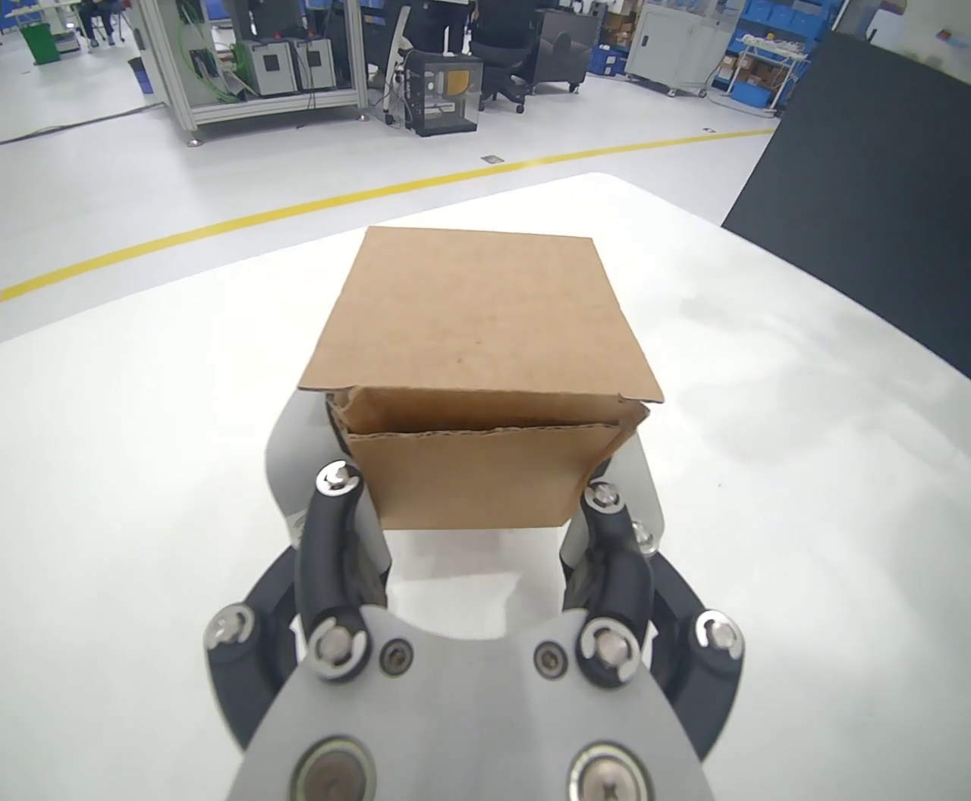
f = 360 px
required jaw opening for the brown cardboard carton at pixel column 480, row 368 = 0.083 m.
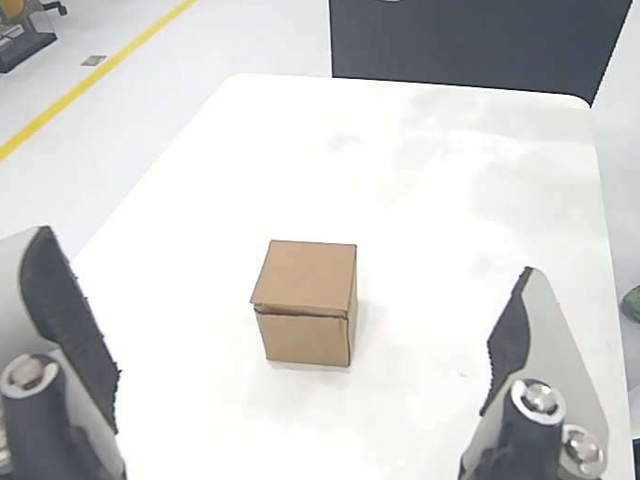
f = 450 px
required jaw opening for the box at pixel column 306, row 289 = 0.087 m.
